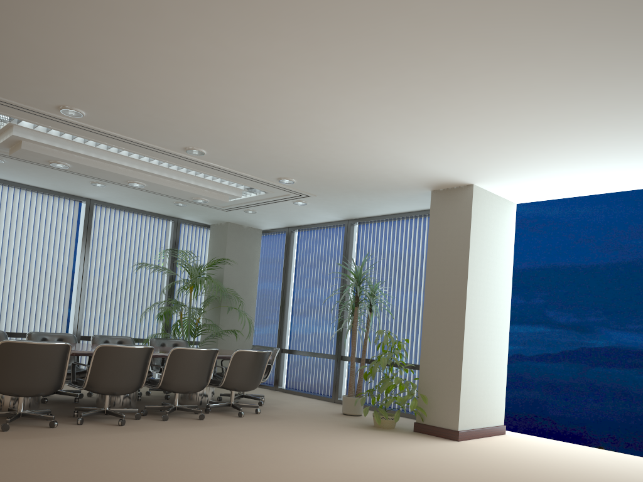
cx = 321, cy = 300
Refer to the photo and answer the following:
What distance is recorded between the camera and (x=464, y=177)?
6.36 meters

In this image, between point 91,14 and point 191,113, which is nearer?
point 91,14

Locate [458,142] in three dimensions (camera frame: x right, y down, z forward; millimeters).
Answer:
(1307, -1497, 5275)

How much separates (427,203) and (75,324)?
19.4 ft

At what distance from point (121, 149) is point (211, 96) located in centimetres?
210

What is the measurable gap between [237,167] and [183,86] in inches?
85.8

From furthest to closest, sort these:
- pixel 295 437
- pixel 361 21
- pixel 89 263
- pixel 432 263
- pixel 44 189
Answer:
1. pixel 89 263
2. pixel 44 189
3. pixel 432 263
4. pixel 295 437
5. pixel 361 21

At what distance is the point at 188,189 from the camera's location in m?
7.33

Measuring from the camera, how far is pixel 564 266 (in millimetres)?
30422

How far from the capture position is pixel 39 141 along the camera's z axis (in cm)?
593

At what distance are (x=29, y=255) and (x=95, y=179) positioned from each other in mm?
1899

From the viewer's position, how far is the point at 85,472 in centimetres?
401

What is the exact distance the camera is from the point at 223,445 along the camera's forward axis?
5245 millimetres

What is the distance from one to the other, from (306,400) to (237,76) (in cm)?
592

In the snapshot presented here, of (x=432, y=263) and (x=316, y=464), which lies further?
(x=432, y=263)

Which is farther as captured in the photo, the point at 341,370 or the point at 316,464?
the point at 341,370

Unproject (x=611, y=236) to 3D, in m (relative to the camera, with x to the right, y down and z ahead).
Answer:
(15.55, -3.41, 29.65)

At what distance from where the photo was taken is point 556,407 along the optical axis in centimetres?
2993

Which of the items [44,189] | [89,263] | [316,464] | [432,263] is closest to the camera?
[316,464]

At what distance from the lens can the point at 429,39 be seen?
350 centimetres

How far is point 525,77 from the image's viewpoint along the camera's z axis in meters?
3.90

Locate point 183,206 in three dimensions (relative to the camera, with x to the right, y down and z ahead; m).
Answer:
(-2.25, -1.53, 9.03)

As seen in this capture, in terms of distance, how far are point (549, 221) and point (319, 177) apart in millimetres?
27348
